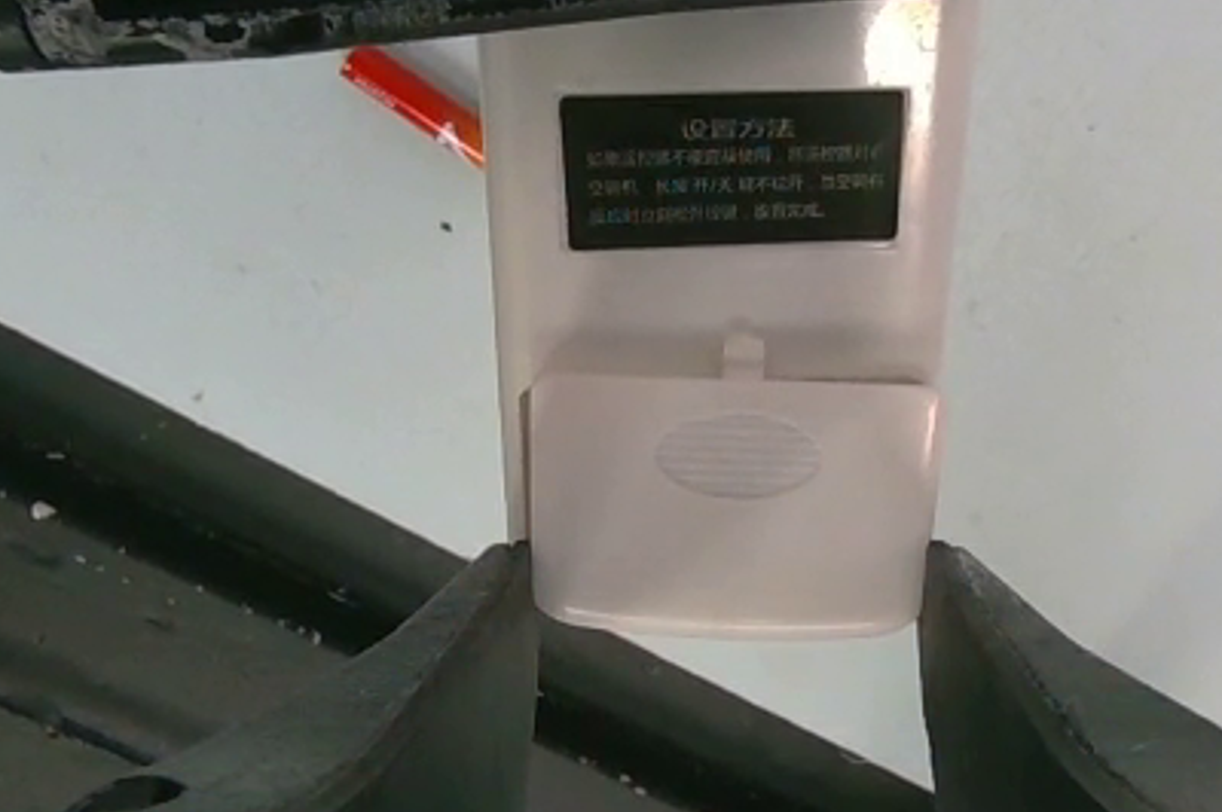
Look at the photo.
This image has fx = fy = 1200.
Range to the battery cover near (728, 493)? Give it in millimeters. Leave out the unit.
146
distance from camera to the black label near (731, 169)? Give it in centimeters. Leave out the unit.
13.2
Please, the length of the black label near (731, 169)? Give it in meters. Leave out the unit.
0.037
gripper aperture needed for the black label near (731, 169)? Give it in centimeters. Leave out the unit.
1.7
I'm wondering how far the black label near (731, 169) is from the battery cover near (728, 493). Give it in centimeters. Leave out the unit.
3.9
